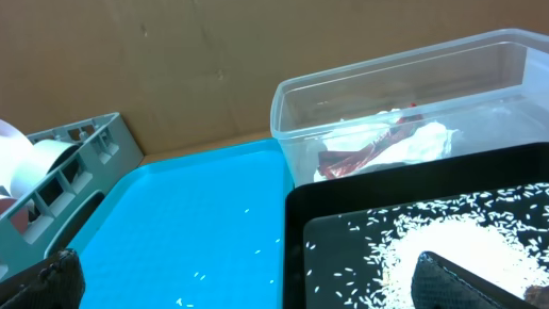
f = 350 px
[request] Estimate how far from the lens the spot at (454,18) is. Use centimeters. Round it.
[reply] Its depth is about 53 cm.
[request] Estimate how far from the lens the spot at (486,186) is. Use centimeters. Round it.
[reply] Its depth is about 37 cm.
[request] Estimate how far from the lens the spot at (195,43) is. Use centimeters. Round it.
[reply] Its depth is about 58 cm.
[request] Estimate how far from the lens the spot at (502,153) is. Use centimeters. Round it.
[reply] Its depth is about 36 cm.
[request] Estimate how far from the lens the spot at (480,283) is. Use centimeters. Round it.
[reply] Its depth is about 8 cm.
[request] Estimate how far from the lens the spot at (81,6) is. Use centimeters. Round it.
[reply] Its depth is about 56 cm.
